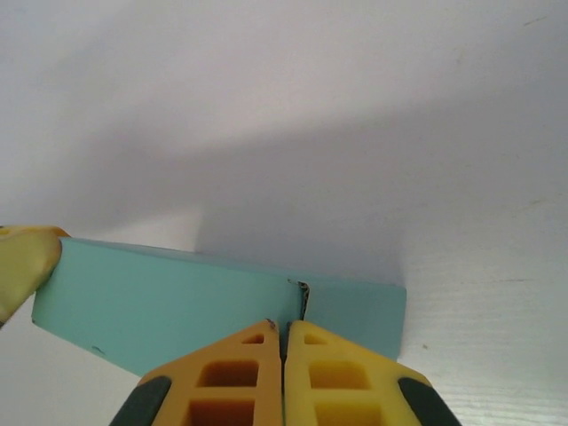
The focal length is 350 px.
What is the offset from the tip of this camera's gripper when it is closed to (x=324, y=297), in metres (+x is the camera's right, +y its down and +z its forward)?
(0.010, -0.011, 0.006)

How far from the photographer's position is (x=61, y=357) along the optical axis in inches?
13.08

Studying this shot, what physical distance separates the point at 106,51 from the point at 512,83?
0.316m

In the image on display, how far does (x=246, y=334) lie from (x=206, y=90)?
201mm

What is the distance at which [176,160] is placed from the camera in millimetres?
255

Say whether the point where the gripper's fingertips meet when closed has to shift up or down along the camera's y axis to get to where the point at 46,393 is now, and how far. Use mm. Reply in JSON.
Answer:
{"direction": "down", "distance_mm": 147}

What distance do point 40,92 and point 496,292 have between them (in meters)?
0.450

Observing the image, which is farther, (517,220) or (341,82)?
(341,82)

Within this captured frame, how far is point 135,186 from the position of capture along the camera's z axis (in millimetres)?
279

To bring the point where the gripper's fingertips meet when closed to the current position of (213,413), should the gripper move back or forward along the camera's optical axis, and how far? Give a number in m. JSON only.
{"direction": "back", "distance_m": 0.034}

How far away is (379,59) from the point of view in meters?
0.178

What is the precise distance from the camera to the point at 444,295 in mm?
159

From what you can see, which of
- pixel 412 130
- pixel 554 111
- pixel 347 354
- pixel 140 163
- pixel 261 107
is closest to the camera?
pixel 347 354

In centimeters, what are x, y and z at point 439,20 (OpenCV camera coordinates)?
(7.3, -9.1, 16.3)

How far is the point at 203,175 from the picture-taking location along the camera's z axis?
0.240 meters

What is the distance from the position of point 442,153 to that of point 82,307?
174mm

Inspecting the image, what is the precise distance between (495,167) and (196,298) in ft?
0.441

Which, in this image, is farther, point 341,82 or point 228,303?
point 341,82

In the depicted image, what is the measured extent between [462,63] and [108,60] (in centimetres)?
28.8

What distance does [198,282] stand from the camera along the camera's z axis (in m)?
0.111

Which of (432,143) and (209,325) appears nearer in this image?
(209,325)

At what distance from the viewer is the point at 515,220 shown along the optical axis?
145mm

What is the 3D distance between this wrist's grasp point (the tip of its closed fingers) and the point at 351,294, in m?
0.030

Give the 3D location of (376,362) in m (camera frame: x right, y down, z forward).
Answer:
(0.018, 0.030, 0.070)

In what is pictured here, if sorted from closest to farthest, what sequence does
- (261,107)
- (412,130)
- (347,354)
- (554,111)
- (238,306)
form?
1. (347,354)
2. (238,306)
3. (554,111)
4. (412,130)
5. (261,107)

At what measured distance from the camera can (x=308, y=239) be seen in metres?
0.196

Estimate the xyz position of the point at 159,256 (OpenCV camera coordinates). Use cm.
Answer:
(-4.6, 1.6, 12.4)
